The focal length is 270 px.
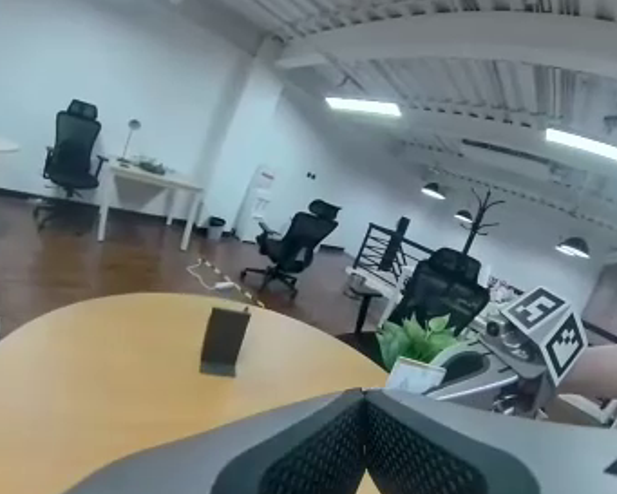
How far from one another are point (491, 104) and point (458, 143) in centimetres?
134.1

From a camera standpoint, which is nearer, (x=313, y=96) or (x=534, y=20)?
(x=534, y=20)

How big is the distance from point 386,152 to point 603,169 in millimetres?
4189

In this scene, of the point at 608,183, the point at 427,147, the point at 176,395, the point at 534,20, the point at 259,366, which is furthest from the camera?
the point at 427,147

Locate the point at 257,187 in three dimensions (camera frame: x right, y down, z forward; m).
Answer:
(-0.790, -0.915, 4.213)

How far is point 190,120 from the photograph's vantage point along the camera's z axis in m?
3.425

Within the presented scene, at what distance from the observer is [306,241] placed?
2706mm

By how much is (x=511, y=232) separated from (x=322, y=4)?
467.0 cm

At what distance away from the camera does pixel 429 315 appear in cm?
148.0

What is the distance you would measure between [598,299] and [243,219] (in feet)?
20.847

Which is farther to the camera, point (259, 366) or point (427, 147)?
point (427, 147)

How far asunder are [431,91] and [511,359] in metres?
3.981

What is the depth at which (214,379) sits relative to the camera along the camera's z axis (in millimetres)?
567

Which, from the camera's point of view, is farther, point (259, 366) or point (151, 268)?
point (151, 268)

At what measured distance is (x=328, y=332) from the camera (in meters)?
2.508

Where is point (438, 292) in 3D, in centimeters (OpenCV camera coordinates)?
(77.2, 27.6, 149.1)

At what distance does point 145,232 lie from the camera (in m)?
3.147

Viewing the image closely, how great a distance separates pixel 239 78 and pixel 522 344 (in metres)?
4.336

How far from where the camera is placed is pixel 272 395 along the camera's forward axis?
0.572 metres

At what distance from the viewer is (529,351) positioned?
0.207 metres

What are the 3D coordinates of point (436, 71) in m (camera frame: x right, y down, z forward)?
(1.439, -2.118, 2.666)

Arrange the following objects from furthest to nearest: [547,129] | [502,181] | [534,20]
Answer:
[502,181] → [547,129] → [534,20]

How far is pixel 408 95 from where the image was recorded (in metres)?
3.612
